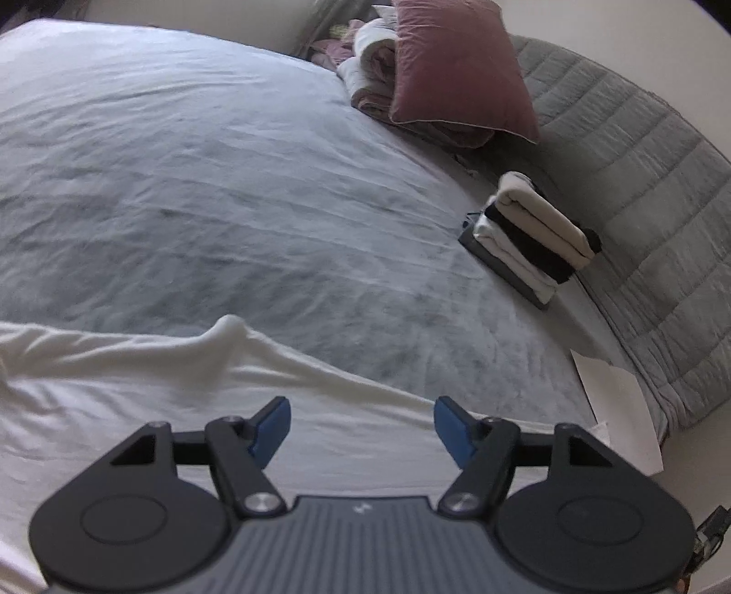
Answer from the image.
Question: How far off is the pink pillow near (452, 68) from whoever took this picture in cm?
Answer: 66.8

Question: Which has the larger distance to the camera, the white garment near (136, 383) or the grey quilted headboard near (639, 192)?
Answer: grey quilted headboard

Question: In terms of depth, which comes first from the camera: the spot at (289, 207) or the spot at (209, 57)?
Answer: spot at (289, 207)

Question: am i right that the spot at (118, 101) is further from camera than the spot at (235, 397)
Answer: yes

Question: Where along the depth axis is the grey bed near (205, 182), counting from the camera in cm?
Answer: 30.4

